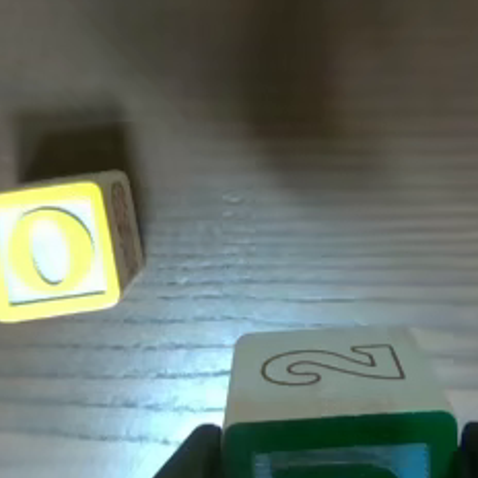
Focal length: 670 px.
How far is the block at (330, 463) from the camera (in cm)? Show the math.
Actual span ≈ 2.7 cm
Opposite edges: (225, 465), (452, 462)
Apparent span = sqrt((452 - 225)^2 + (465 - 462)^2) = 227 px
Distance from the camera = focal length * actual span / apparent span = 670 * 2.7 / 227 = 8.0 cm
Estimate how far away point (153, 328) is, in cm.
18.7
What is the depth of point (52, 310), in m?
0.152
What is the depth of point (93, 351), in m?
0.186
